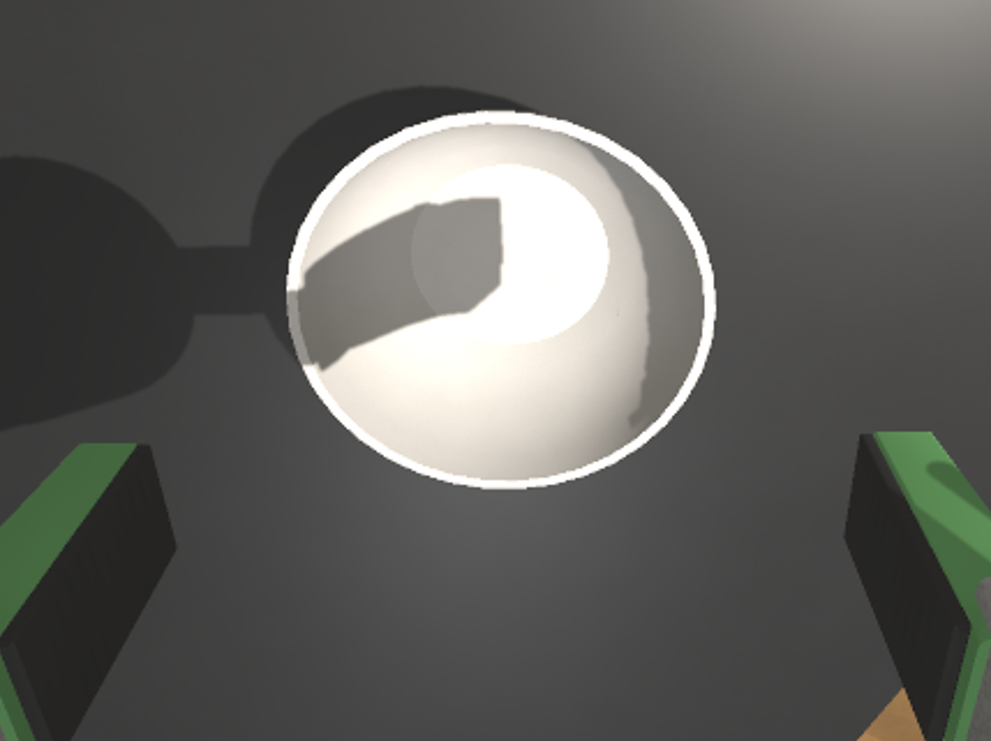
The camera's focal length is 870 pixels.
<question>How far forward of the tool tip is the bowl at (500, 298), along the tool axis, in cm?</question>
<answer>Approx. 14.9 cm.</answer>
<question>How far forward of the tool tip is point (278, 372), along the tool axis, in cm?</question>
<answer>Approx. 15.2 cm.</answer>
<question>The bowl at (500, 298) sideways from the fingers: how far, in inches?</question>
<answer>0.5 in left.</answer>
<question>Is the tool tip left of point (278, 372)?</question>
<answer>No.</answer>
